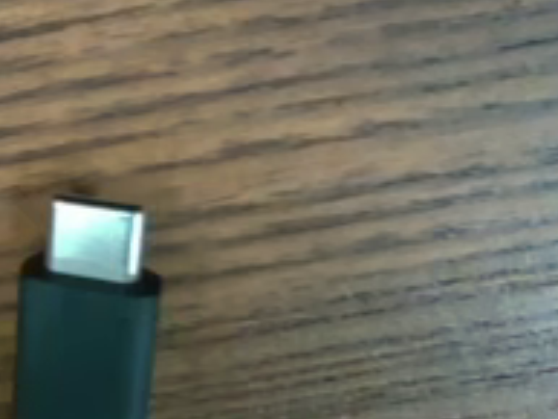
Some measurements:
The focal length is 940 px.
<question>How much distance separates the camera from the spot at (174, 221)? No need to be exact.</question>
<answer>about 3 inches</answer>
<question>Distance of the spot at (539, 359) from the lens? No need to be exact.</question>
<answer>about 4 inches</answer>
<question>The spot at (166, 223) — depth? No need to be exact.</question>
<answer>about 3 inches</answer>
